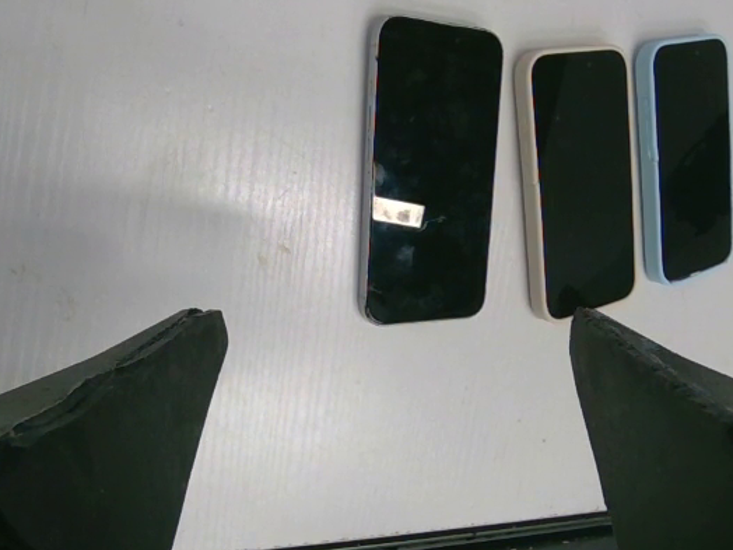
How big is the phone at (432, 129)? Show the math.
Real size: about 14.2 cm
Opposite edges: (423, 320), (438, 24)
Apparent size = sqrt((438 - 423)^2 + (320 - 24)^2) = 296 px
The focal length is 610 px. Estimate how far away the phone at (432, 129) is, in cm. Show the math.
Distance from the camera = focal length * real size / apparent size = 610 * 14.2 / 296 = 29.3 cm
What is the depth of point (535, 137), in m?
0.32
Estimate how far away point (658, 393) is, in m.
0.10
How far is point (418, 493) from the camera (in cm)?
32.4
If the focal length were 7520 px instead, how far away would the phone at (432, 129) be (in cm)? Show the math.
Distance from the camera = focal length * real size / apparent size = 7520 * 14.2 / 296 = 360.8 cm
